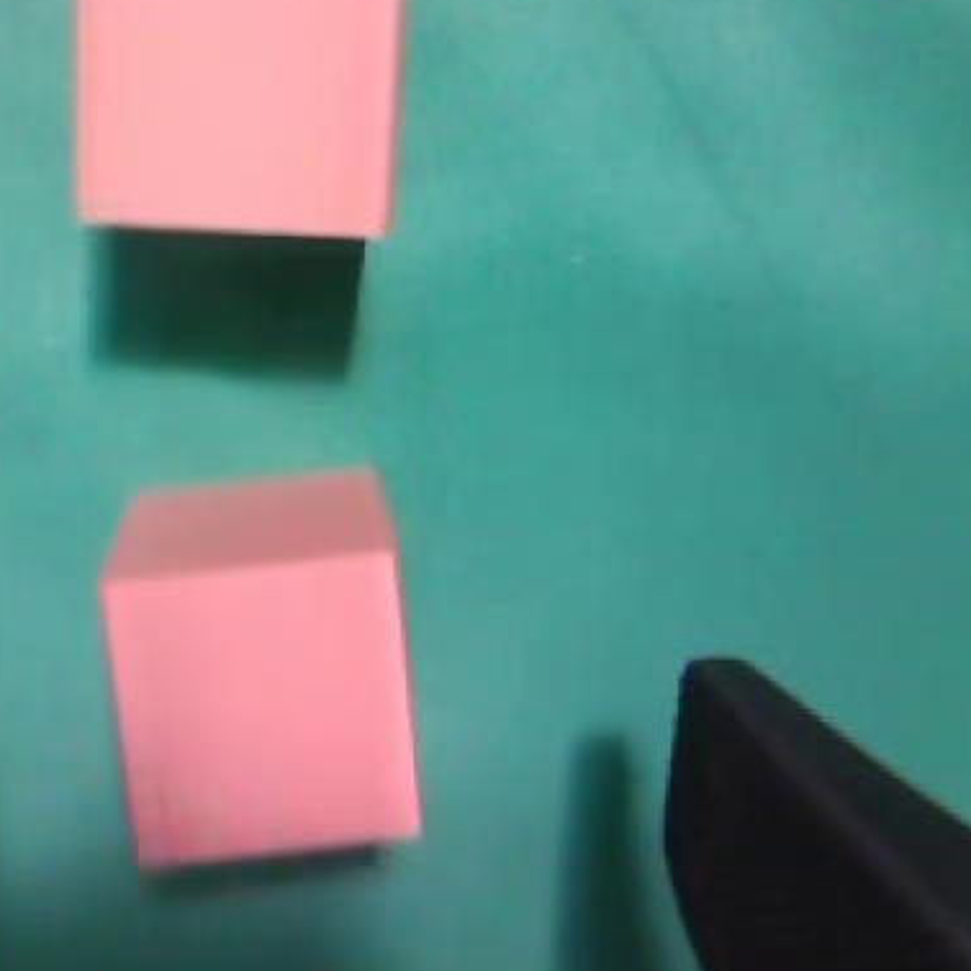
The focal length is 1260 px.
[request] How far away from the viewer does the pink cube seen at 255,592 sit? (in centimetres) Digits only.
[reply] 12.0
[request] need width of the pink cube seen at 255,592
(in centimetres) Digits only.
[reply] 2.8
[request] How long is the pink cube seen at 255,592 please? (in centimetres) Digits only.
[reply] 4.0
